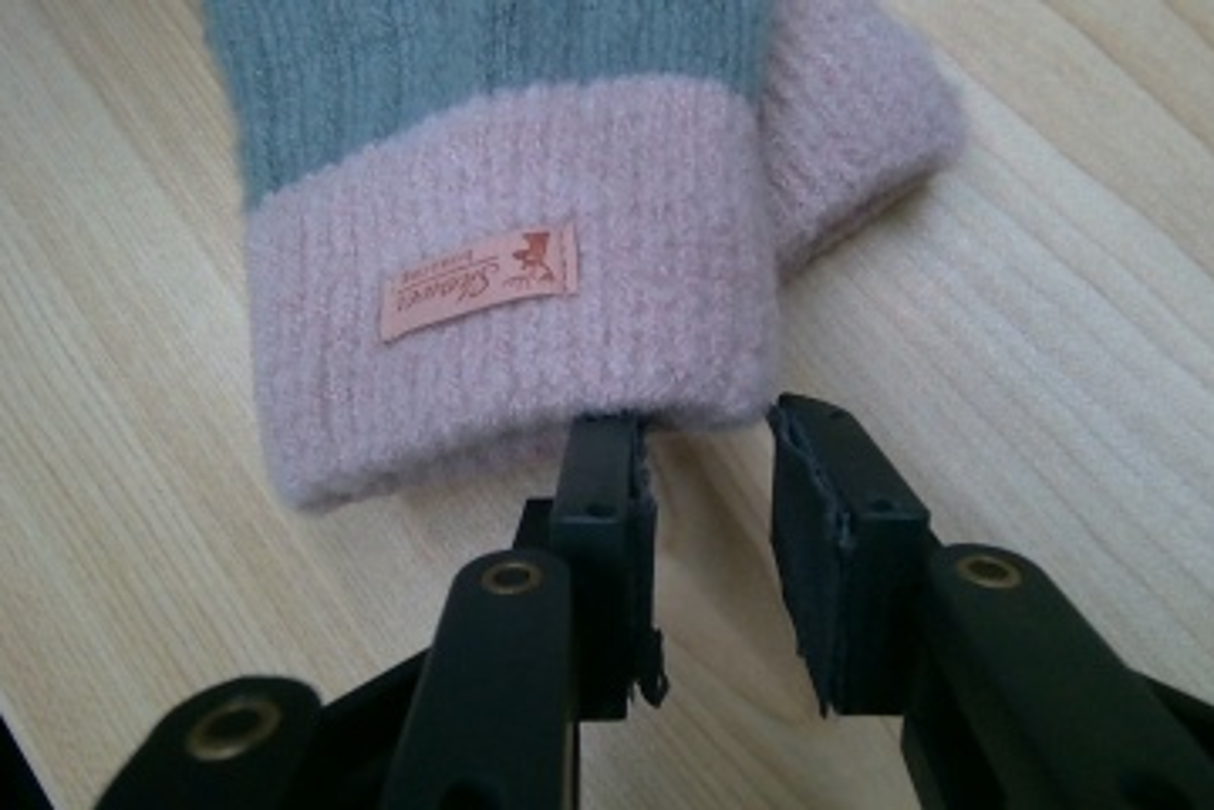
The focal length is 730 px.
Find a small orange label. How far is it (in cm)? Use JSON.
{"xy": [477, 278], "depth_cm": 10.8}
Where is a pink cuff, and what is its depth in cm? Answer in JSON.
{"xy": [510, 322], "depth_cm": 10.7}
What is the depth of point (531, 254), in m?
0.108
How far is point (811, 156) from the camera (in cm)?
11.4
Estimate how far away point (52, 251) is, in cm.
14.6
